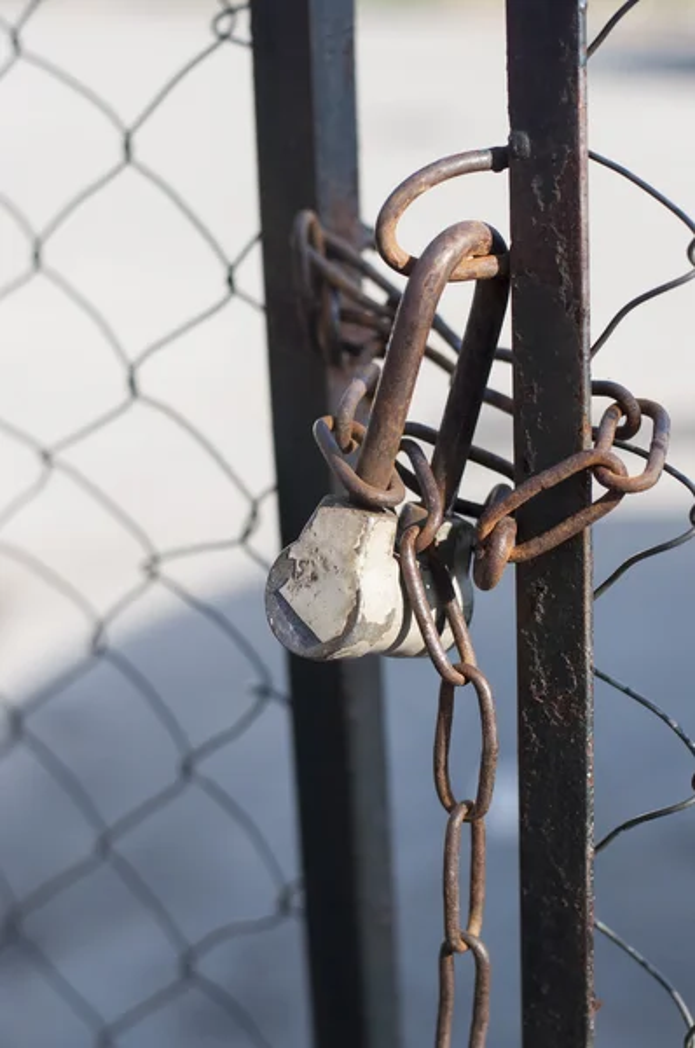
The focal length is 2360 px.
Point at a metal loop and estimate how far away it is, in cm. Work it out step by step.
Location: (425, 608)
Endpoints: (404, 531), (454, 687)
Span in pixels = √((454 − 404)² + (687 − 531)²) = 164 px
Real span ≈ 4.3 cm
Distance from the camera = focal length × real span / span in pixels = 2360 × 4.3 / 164 = 61.9 cm
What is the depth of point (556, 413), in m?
0.64
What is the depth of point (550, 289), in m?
0.63
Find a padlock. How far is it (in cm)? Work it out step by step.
Location: (358, 586)
Endpoints: (266, 603), (470, 561)
Span in pixels = √((470 − 266)² + (603 − 561)²) = 208 px
Real span ≈ 5.6 cm
Distance from the camera = focal length × real span / span in pixels = 2360 × 5.6 / 208 = 63.5 cm
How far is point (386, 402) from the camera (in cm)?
61.7
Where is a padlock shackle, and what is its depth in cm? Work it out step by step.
Location: (416, 344)
Endpoints: (385, 484), (479, 222)
Span in pixels = √((479 − 385)² + (484 − 222)²) = 278 px
Real span ≈ 7.3 cm
Distance from the camera = focal length × real span / span in pixels = 2360 × 7.3 / 278 = 62.0 cm
